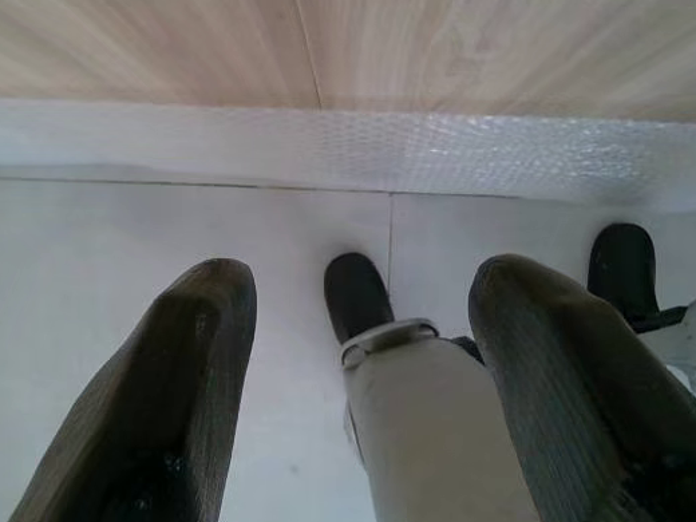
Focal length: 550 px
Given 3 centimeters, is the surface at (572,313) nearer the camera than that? nope
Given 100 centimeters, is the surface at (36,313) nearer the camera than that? yep
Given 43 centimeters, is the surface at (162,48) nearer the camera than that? yep
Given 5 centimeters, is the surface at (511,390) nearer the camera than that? nope
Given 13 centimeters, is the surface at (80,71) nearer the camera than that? nope
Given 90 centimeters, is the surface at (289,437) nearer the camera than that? yep
